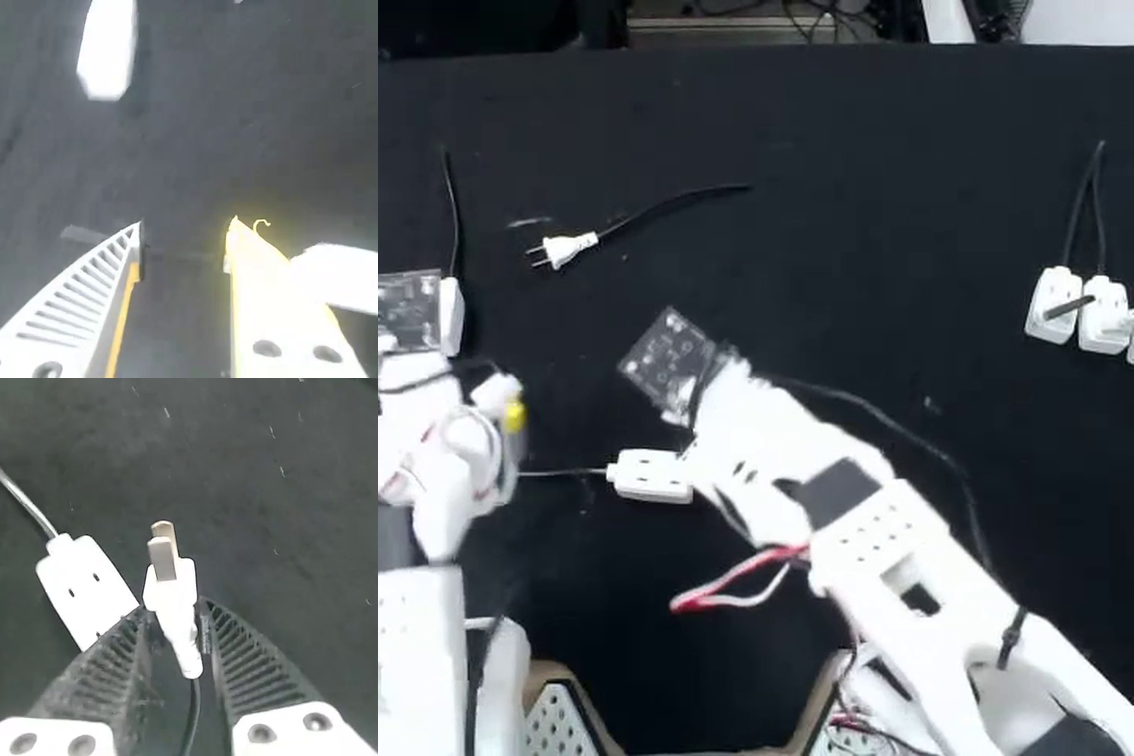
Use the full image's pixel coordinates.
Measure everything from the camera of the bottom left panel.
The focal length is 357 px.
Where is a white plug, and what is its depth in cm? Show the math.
Location: (169, 585)
Edge pixels: (144, 602), (197, 598)
Size in the image = sqrt((197 - 144)^2 + (602 - 598)^2) = 53 px
True size ≈ 1.8 cm
Depth = focal length * true size / size in the image = 357 * 1.8 / 53 = 12.1 cm
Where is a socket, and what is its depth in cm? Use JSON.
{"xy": [87, 586], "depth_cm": 16.0}
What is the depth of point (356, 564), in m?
0.20
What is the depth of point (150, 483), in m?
0.19
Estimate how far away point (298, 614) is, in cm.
19.2
